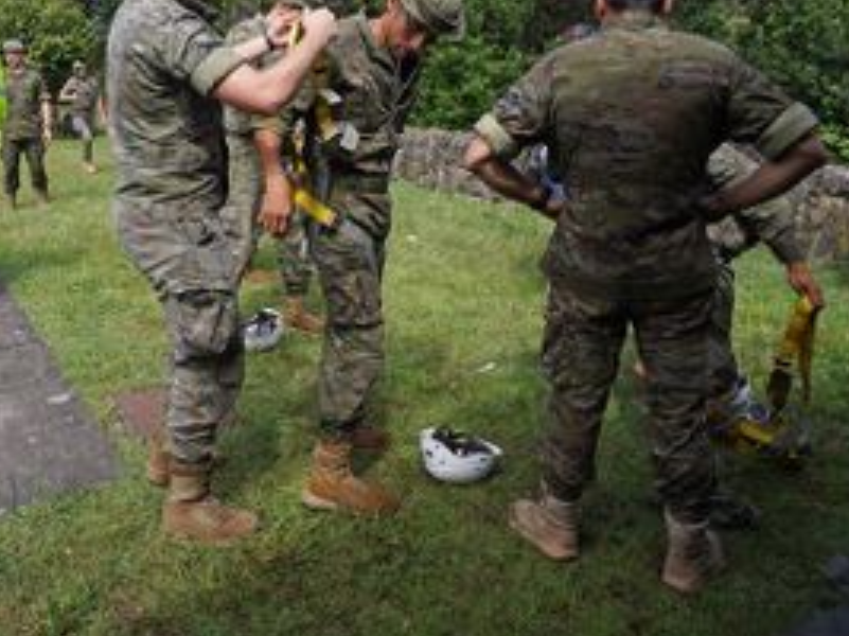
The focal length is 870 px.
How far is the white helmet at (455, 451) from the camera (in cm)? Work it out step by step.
Opposite edges: (417, 438), (498, 465)
Physical size ≈ 35.0 cm
Size in pixels = √((498 − 417)² + (465 − 438)²) = 85 px
Distance = focal length × physical size / size in pixels = 870 × 35.0 / 85 = 358.2 cm
